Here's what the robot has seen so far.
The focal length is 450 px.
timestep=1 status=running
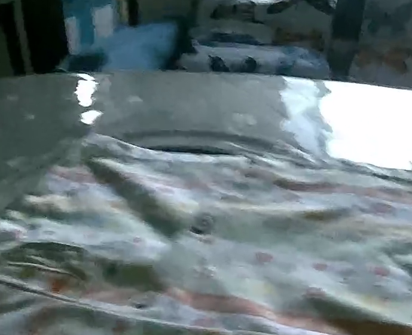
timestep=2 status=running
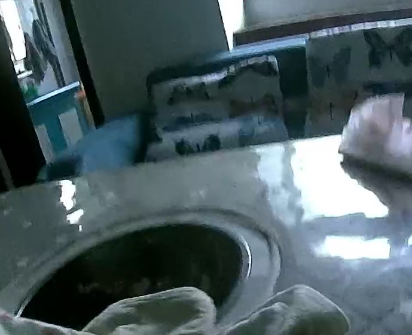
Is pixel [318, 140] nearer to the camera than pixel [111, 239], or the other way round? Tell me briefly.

It looks like pixel [111, 239] is nearer.

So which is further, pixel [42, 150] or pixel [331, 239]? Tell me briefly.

It would be pixel [42, 150].

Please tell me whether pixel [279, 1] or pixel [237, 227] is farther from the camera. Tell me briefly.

Pixel [279, 1] sits farther back.

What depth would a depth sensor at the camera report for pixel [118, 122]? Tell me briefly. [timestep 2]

Roughly 77.2 inches from the viewpoint.

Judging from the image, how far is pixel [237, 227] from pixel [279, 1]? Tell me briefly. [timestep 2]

I'd say 93.5 inches.

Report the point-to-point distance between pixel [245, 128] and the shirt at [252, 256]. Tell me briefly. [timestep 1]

Close to 7.7 inches.

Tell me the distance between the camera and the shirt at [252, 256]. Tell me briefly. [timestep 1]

Maybe 9.9 inches.

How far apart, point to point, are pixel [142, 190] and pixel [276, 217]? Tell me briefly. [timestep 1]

About 4.2 inches, straight-line.

